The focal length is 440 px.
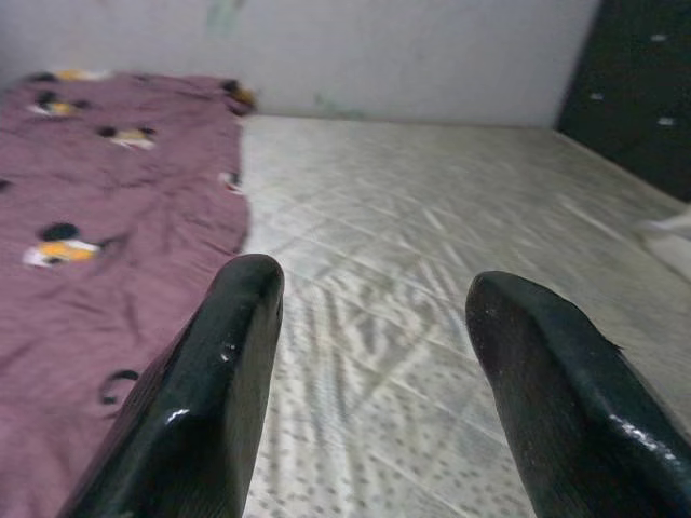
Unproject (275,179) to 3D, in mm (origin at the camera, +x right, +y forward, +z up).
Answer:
(-163, 993, 175)

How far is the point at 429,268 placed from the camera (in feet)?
2.494

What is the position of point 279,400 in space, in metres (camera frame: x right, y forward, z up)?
(-0.079, 0.505, -0.165)

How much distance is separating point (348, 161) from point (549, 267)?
556 mm

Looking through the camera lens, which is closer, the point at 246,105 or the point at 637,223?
the point at 637,223

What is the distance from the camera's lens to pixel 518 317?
8.0 centimetres

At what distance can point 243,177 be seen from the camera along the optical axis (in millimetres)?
981

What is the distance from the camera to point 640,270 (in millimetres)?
839

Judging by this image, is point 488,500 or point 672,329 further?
point 672,329

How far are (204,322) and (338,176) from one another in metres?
0.992

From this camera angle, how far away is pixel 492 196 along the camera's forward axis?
104.4cm

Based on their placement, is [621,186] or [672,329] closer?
[672,329]

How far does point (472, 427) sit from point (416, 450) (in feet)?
0.249

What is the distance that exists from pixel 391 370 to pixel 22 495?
0.377 m

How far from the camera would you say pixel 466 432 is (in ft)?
1.621

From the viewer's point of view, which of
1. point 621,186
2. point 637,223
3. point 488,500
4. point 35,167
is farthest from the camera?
point 621,186

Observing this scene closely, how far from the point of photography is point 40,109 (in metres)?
1.087

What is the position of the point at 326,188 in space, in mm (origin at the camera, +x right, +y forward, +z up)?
(-48, 982, 154)

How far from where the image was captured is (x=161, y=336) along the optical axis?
0.530m

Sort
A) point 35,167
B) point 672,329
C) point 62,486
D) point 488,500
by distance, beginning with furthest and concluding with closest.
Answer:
point 35,167 → point 672,329 → point 488,500 → point 62,486

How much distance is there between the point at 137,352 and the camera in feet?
1.668

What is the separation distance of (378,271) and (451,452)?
0.330 meters

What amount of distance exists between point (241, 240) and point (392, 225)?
0.296 m
